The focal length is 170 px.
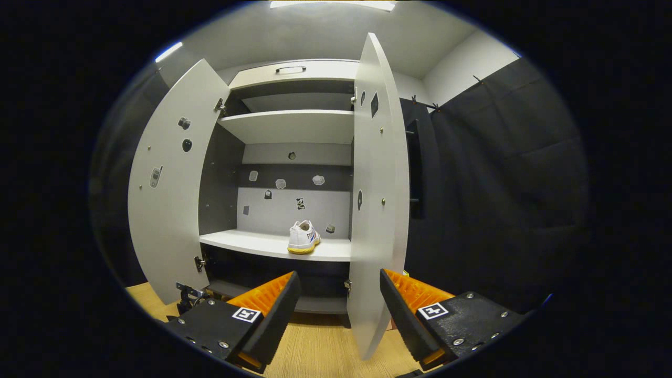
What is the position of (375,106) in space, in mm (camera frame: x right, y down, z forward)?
(57, -147, 217)

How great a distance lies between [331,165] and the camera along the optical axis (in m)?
0.700

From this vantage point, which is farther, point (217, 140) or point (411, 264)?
point (411, 264)

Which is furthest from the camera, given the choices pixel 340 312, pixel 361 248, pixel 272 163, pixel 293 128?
pixel 272 163

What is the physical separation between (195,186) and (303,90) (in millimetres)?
524

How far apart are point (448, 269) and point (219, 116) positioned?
134.6 centimetres

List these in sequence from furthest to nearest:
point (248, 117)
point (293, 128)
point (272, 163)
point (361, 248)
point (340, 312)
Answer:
point (272, 163) > point (293, 128) > point (248, 117) > point (340, 312) > point (361, 248)

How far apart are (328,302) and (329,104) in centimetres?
81.4

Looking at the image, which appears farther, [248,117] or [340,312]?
[248,117]

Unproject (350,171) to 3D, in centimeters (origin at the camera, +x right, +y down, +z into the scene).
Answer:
(5.7, -10.4, 70.3)

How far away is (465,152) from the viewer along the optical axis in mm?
734

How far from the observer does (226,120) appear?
43.0 cm

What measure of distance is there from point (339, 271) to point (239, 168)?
2.161 feet

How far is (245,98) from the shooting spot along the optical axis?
51.0 centimetres

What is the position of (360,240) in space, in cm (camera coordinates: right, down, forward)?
(4.3, 9.6, 28.8)

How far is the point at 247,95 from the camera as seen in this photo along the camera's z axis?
1.605 feet

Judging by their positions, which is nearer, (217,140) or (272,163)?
(217,140)

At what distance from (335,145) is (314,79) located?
342 mm

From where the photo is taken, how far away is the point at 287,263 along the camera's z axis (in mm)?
614

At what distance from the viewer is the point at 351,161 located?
70.0 cm

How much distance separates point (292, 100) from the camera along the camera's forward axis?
0.572 meters

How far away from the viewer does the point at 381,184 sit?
0.630 feet

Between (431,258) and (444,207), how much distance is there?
34.4cm
